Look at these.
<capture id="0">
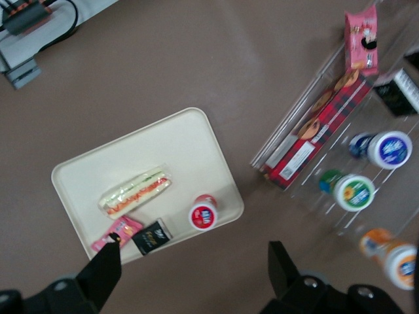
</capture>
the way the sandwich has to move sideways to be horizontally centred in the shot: right.
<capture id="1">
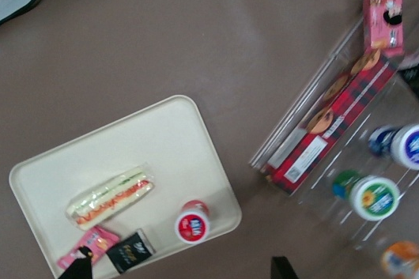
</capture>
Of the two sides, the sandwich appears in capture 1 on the left.
